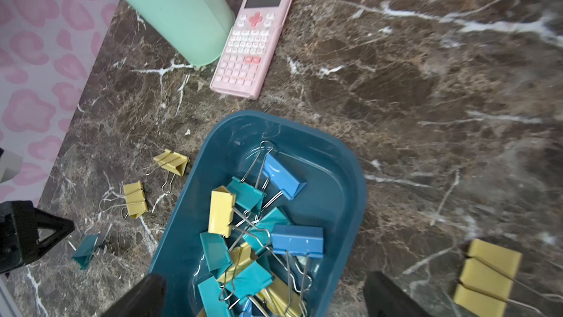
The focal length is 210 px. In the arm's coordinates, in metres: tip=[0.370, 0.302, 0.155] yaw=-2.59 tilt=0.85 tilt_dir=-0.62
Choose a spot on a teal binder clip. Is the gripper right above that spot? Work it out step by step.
Teal binder clip: at (220, 315)
Where the gripper would land: (314, 259)
Offset right in the image ≈ -0.106 m
Offset up in the image ≈ -0.058 m
Image right, in the arm's axes = (cos(yaw), sin(yaw)) = (cos(-2.59), sin(-2.59)) = (-0.852, -0.524)
Image up, in the arm's axes = (-sin(yaw), cos(yaw)) = (0.524, -0.852)
Move = offset right · image right + offset up · image up = -0.106 · (-0.852, -0.524) + (-0.058) · (0.524, -0.852) = (0.060, 0.105) m
Goal = tip + move = (0.370, 0.302) + (0.060, 0.105) = (0.430, 0.407) m
Distance to move = √(0.060² + 0.105²) = 0.121 m
Lined up (within 0.02 m)? 0.121 ≥ 0.02, so no
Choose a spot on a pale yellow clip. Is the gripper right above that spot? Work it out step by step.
Pale yellow clip: at (133, 189)
Where the gripper would land: (314, 259)
Offset right in the image ≈ -0.281 m
Offset up in the image ≈ 0.085 m
Image right, in the arm's axes = (cos(yaw), sin(yaw)) = (cos(-2.59), sin(-2.59)) = (-0.852, -0.524)
Image up, in the arm's axes = (-sin(yaw), cos(yaw)) = (0.524, -0.852)
Move = offset right · image right + offset up · image up = -0.281 · (-0.852, -0.524) + 0.085 · (0.524, -0.852) = (0.284, 0.075) m
Goal = tip + move = (0.370, 0.302) + (0.284, 0.075) = (0.654, 0.377) m
Distance to move = √(0.284² + 0.075²) = 0.294 m
Lined up (within 0.02 m)? 0.294 ≥ 0.02, so no
